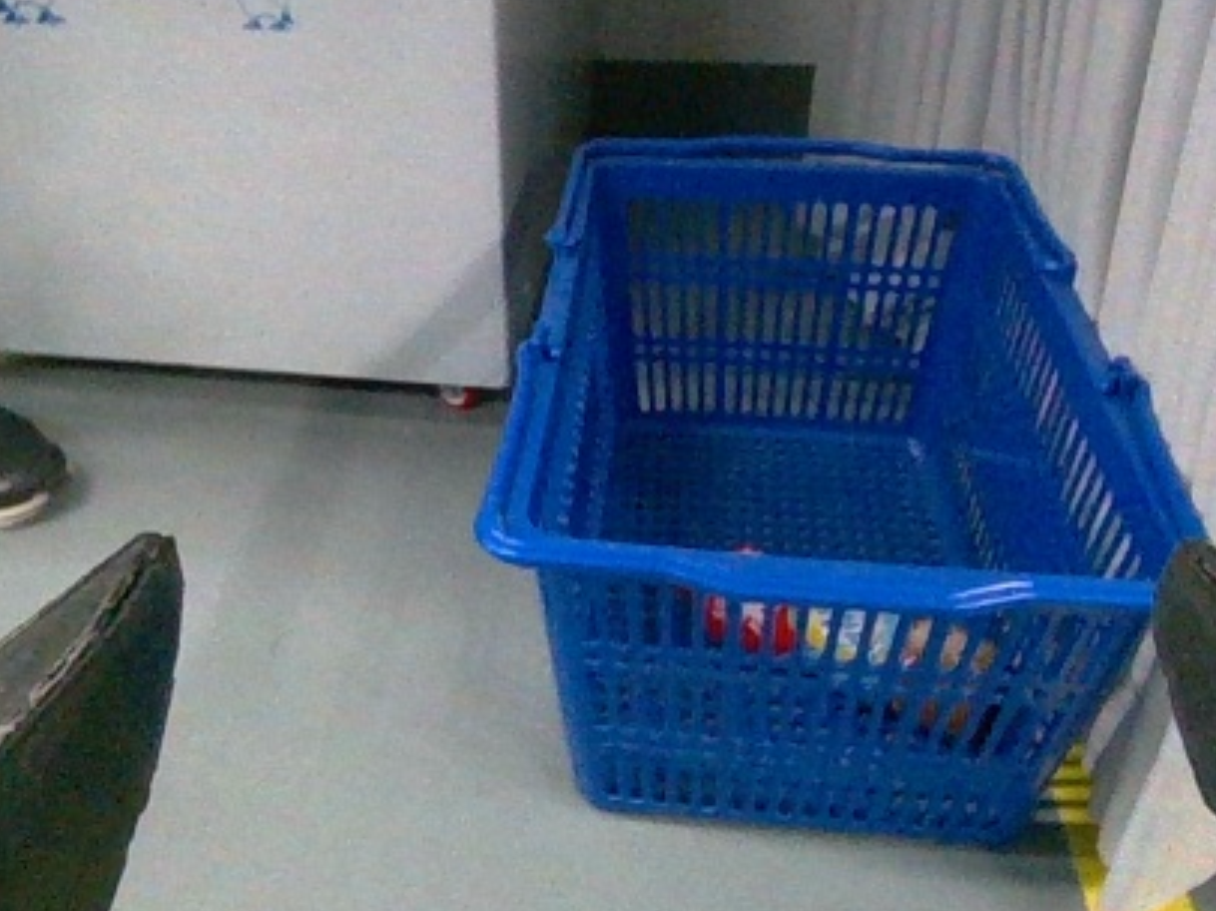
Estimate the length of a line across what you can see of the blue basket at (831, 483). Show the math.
Actual size ≈ 31.0 cm
Edge pixels: (498, 454), (1199, 521)
Apparent size = √((1199 - 498)² + (521 - 454)²) = 704 px
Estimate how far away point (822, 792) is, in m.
0.664
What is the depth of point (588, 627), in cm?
60.8
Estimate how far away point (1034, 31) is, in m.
0.733
